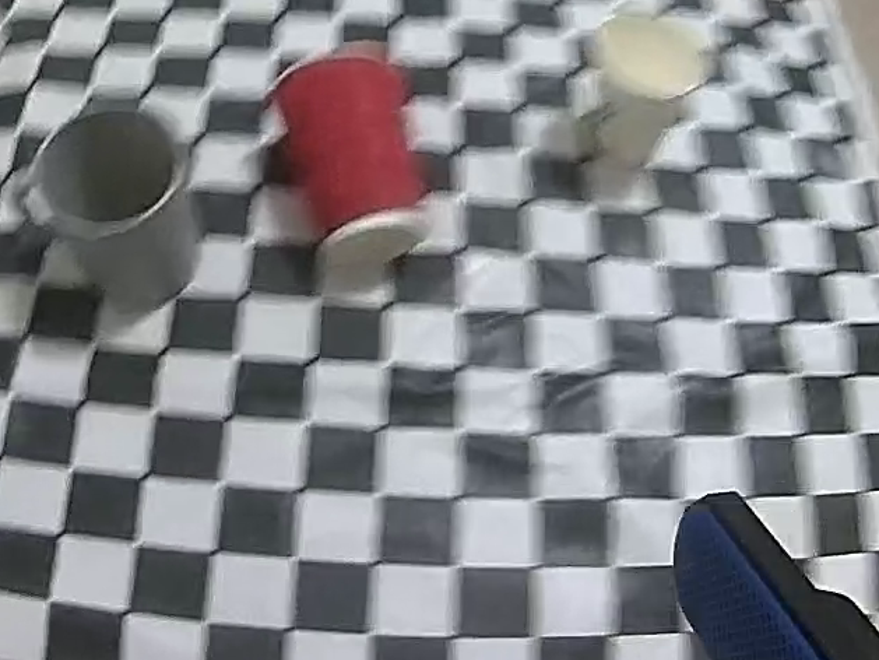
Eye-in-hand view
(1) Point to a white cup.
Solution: (643, 85)
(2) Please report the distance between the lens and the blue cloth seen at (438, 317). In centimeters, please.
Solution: The camera can't see the blue cloth from here.
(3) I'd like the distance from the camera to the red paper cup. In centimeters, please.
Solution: Approximately 49.3 centimetres.
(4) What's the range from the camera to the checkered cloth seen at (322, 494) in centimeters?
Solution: I'd say 46.6 centimetres.
